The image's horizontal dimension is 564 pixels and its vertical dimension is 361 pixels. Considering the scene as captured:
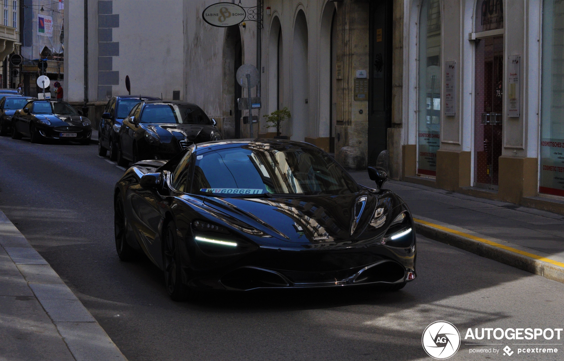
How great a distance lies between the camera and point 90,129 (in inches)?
1108

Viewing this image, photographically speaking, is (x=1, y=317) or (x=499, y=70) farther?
(x=499, y=70)

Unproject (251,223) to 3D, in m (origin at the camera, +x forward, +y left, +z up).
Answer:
(5.77, 0.22, -0.31)

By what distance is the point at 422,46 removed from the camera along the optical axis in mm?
15367

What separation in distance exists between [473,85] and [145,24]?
30756mm

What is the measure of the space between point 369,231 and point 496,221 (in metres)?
4.85

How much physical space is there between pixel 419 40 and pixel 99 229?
818 cm

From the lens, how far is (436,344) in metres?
4.98

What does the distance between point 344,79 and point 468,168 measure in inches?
233

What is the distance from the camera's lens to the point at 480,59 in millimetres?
13281

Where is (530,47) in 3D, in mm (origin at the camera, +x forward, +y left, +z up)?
(11500, -3635, 1943)

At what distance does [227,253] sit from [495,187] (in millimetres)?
8168

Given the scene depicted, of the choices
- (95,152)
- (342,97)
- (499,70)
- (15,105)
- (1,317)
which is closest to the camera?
(1,317)

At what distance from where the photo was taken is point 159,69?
137 ft

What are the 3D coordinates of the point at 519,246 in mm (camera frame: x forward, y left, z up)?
(8242, -2493, -696)

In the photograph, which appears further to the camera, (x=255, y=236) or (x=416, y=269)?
(x=416, y=269)

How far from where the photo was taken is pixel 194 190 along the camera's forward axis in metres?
6.50

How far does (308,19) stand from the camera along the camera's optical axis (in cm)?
2166

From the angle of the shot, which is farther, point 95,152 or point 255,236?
point 95,152

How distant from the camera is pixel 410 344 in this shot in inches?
197

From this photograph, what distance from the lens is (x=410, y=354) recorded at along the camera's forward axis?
479 cm

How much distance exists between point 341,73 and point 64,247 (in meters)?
11.3

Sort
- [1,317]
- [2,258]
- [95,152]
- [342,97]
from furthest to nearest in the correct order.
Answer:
1. [95,152]
2. [342,97]
3. [2,258]
4. [1,317]
